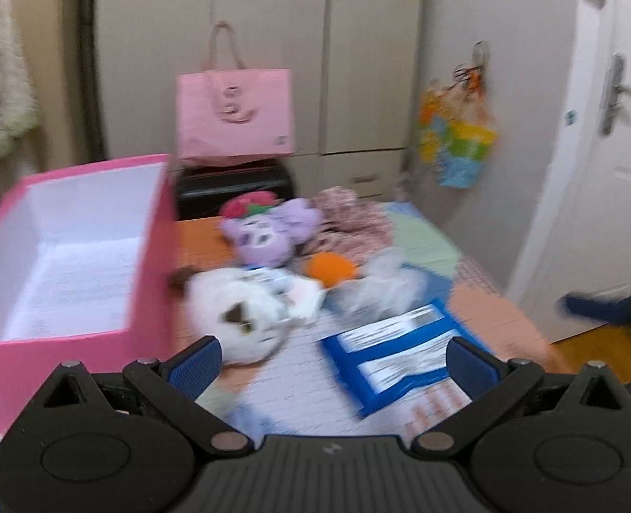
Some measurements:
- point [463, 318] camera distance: 320 millimetres
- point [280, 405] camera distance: 239 millimetres
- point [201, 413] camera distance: 69 millimetres
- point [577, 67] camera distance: 514 millimetres
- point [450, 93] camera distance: 852 millimetres
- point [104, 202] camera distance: 366 millimetres
